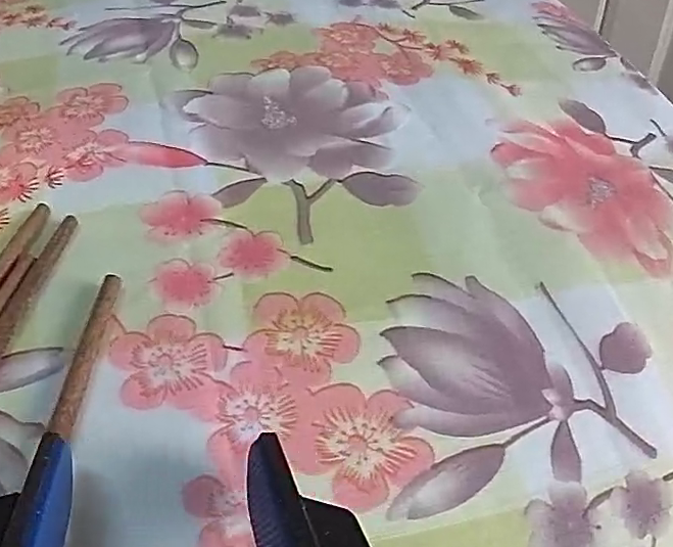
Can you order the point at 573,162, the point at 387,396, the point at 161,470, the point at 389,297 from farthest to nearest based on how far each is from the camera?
the point at 573,162
the point at 389,297
the point at 387,396
the point at 161,470

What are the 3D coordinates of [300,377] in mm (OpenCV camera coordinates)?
(-8, 25, 154)

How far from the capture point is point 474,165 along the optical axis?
22.1 centimetres

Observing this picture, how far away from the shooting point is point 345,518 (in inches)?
3.78

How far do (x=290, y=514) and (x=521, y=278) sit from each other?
0.117 m

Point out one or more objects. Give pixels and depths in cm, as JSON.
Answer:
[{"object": "lone chopstick", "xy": [87, 362], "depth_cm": 14.5}]

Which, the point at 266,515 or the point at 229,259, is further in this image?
the point at 229,259

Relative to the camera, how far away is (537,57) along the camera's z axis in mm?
289

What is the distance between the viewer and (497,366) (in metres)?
0.163

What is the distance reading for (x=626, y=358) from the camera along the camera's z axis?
17.0 centimetres

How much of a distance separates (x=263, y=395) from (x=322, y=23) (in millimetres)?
204

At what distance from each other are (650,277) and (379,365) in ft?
0.343

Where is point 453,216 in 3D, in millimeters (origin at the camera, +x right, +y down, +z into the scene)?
(38, -18, 201)

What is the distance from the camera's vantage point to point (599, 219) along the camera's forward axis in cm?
21.0

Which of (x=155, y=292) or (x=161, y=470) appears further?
(x=155, y=292)

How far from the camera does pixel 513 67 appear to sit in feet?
0.912

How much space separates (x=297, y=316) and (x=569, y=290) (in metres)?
0.085

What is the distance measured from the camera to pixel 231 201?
0.639 ft
